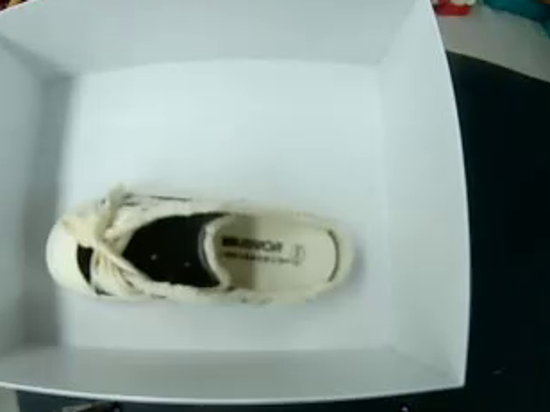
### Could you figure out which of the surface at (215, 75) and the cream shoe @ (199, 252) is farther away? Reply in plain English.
It's the surface at (215, 75).

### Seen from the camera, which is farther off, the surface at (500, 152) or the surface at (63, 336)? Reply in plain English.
It would be the surface at (500, 152).

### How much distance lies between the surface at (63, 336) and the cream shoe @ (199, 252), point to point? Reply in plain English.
Just about 19.1 centimeters.

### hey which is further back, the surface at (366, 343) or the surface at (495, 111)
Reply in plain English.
My answer is the surface at (495, 111).

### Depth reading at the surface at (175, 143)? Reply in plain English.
35.7 centimeters.

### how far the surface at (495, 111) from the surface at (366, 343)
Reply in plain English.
Roughly 31.1 centimeters.

